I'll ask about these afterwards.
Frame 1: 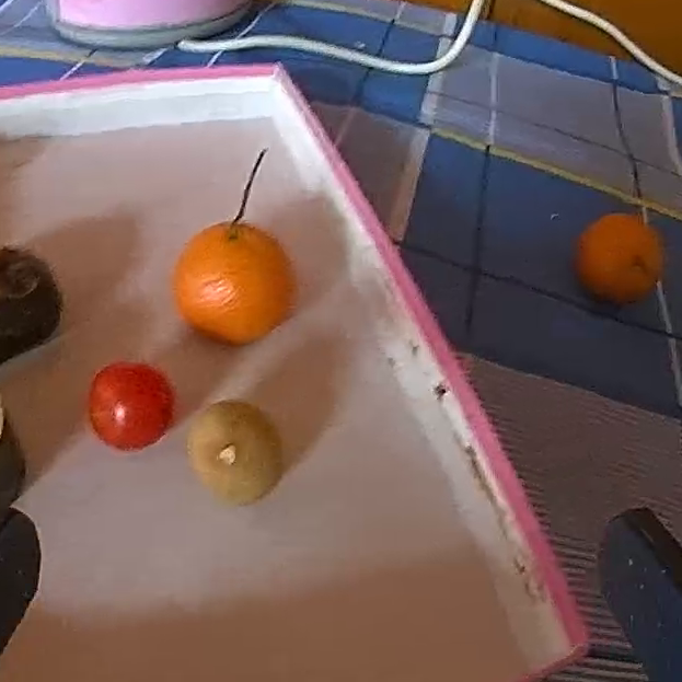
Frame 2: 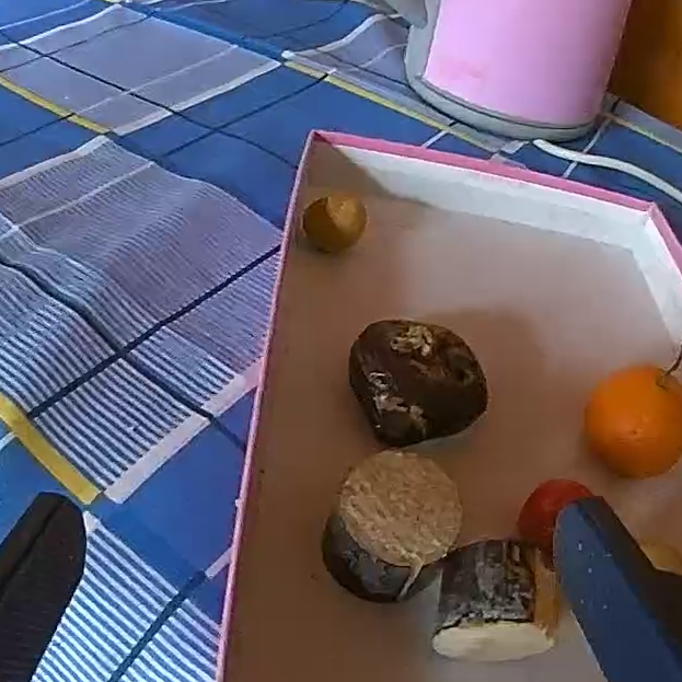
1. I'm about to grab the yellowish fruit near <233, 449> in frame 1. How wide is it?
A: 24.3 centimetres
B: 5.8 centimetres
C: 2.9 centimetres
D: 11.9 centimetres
C
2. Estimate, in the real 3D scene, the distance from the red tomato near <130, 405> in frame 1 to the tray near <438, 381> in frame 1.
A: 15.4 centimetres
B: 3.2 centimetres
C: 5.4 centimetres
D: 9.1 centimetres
D
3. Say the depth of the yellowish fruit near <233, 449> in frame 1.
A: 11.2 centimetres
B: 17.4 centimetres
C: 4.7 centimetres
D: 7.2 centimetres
B
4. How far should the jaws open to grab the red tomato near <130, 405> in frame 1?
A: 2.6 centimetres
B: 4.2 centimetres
A
